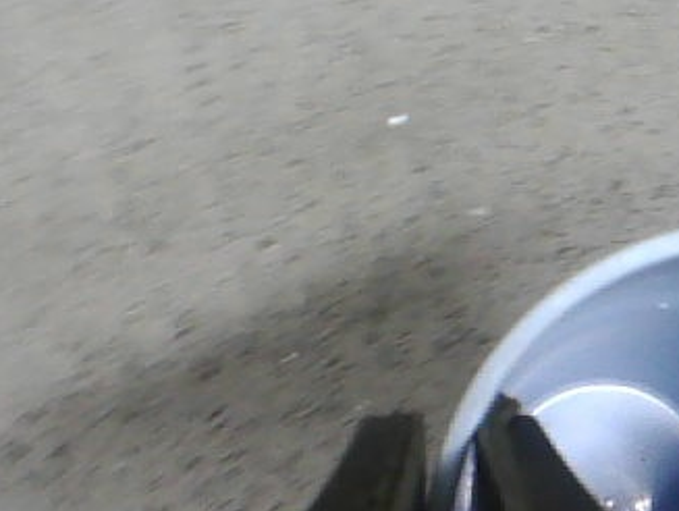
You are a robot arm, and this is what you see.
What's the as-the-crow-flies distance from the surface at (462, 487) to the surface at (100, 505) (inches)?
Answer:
6.5 in
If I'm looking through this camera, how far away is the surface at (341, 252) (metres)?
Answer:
0.285 m
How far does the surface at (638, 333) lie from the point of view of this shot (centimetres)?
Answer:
18.0 cm
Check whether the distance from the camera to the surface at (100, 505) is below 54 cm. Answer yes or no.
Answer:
Yes
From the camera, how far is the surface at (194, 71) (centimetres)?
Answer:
29.8 cm
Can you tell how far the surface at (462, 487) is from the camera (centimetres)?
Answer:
12.2 cm
